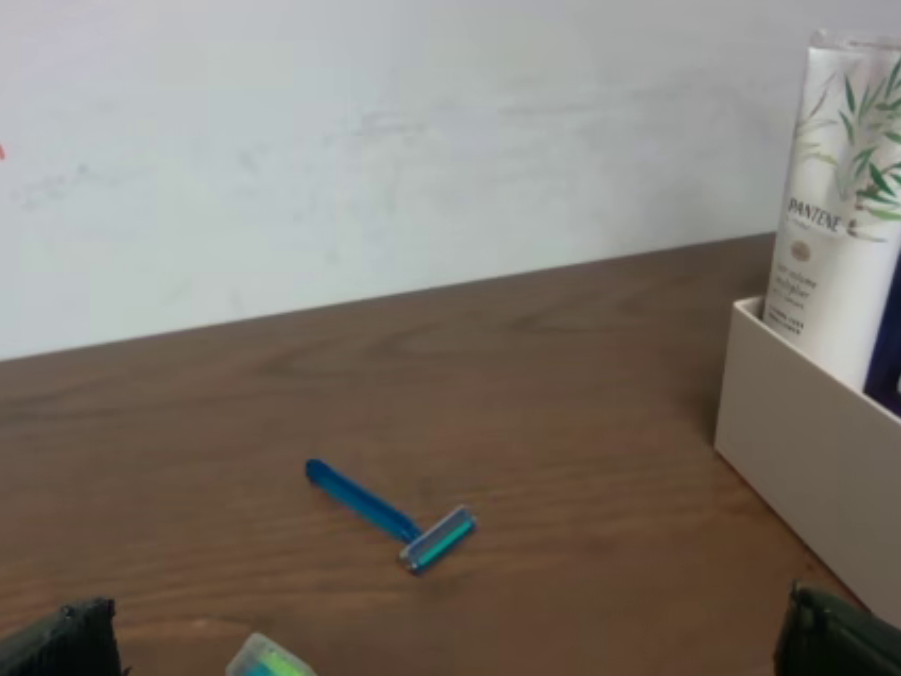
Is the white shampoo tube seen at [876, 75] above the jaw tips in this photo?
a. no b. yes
b.

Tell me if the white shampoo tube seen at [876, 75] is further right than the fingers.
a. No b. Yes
b.

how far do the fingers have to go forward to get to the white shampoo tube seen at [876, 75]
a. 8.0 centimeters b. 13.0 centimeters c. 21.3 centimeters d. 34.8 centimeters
c.

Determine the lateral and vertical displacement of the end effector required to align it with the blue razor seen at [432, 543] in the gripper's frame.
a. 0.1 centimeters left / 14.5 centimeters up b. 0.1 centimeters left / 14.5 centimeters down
b.

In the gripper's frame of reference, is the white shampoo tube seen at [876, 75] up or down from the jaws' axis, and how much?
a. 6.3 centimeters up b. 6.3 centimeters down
a.

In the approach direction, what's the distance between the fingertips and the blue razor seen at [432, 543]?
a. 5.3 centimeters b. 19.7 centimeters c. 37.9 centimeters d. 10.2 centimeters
b.

